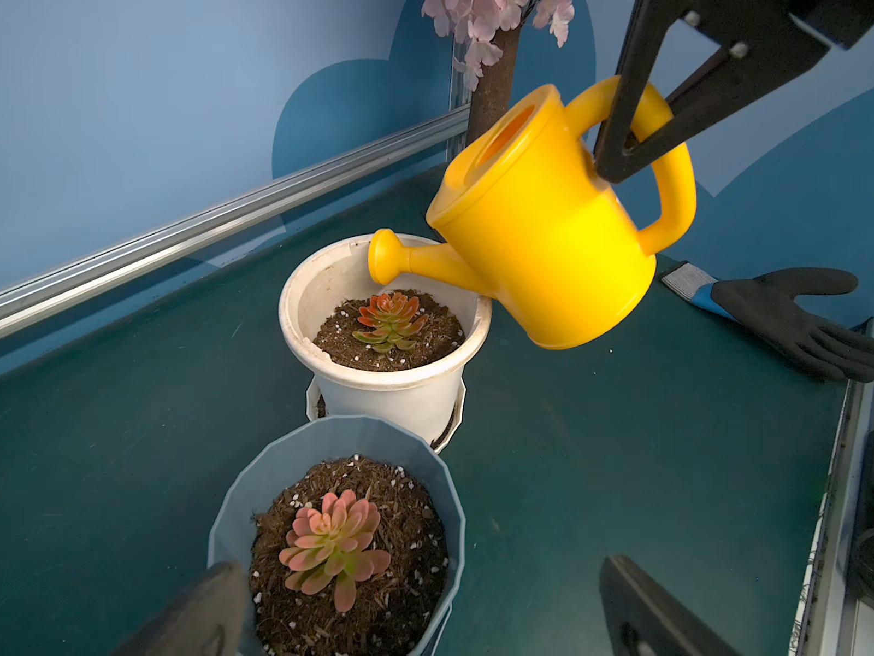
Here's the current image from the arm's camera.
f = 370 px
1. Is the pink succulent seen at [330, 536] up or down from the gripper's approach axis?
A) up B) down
B)
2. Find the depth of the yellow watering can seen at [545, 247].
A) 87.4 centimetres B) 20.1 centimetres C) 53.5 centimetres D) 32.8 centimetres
B)
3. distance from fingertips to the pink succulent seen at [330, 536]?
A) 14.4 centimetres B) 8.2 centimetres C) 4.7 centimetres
A)
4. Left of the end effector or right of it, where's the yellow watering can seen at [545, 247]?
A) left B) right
B)
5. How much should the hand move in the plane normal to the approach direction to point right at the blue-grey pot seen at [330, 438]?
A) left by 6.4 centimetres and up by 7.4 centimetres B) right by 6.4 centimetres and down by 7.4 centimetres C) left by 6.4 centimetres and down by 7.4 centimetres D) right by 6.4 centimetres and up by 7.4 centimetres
C)
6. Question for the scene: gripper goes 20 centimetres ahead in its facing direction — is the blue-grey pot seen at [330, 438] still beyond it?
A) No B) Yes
A)
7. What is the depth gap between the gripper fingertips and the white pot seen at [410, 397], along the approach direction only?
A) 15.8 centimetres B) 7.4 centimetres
A)
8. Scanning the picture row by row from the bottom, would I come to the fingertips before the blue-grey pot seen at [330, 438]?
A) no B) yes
B)
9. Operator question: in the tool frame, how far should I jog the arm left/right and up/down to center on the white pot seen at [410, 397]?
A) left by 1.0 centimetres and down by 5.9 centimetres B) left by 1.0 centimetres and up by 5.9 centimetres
A)
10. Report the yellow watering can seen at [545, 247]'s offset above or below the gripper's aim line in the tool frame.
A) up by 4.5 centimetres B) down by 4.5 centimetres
A)
